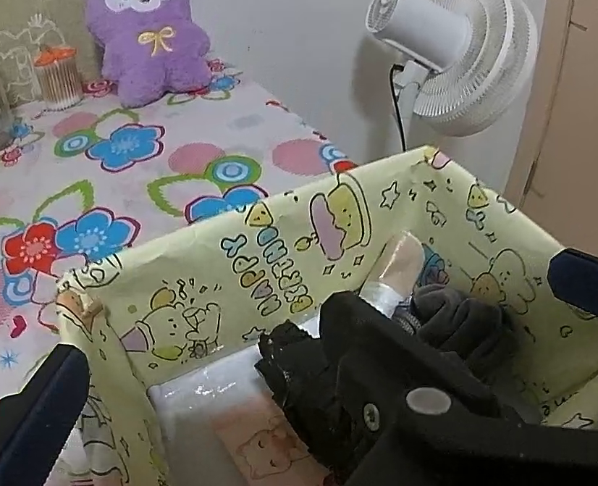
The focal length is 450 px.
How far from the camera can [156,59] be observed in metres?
0.464

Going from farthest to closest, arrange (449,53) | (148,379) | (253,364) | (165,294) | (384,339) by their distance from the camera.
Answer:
(449,53) > (253,364) > (148,379) > (165,294) > (384,339)

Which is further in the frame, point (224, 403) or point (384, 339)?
point (224, 403)

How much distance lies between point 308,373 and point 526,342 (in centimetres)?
10.7

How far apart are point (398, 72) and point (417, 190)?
1.663 feet

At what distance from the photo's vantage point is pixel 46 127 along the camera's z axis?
0.458 m

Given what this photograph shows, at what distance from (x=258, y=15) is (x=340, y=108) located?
0.864 feet

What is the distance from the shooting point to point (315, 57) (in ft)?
2.439

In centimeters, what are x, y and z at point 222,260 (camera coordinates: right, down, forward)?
(-3.2, 0.7, 18.6)

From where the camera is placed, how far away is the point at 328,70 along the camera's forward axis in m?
0.772

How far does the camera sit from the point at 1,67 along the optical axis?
48.1 cm

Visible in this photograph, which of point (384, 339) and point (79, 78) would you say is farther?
point (79, 78)

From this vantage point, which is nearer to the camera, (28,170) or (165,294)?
(165,294)

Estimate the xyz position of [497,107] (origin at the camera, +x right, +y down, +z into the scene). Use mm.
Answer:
(304, -200, 607)

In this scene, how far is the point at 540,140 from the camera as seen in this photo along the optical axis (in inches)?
43.22

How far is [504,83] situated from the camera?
1.893 ft

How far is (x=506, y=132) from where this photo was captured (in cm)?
113.4

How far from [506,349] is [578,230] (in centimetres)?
113.9

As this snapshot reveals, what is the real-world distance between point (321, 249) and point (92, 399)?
0.128 metres

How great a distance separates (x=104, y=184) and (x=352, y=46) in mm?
576

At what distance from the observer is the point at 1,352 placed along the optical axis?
237 millimetres

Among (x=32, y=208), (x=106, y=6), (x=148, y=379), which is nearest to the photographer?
(x=148, y=379)

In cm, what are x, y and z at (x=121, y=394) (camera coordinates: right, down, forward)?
(-6.8, 6.0, 15.7)
